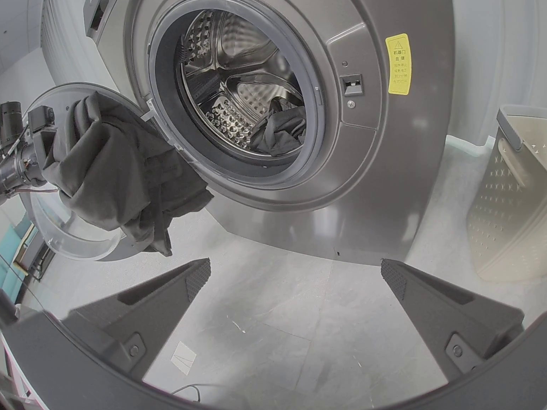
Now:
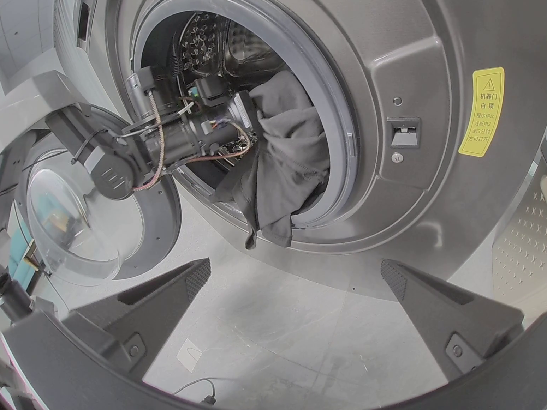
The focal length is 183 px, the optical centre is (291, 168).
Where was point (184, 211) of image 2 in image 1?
hidden
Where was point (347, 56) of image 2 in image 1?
[312, 38]
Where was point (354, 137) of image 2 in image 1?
[320, 90]
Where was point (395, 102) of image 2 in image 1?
[343, 65]
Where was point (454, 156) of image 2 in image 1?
[388, 96]
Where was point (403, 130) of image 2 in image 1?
[352, 84]
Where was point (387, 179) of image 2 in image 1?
[347, 123]
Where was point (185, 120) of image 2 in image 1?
moved
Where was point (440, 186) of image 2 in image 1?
[385, 123]
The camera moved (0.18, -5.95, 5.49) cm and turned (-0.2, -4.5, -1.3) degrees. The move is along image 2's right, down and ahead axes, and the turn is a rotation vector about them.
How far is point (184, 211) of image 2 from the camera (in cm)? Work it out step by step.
Match in image 1: hidden, so can't triangulate
Depth by eye ≈ 97.5 cm
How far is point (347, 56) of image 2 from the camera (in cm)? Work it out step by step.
Match in image 1: (312, 38)
Lens distortion: too large to triangulate
Depth by eye ≈ 9.6 cm
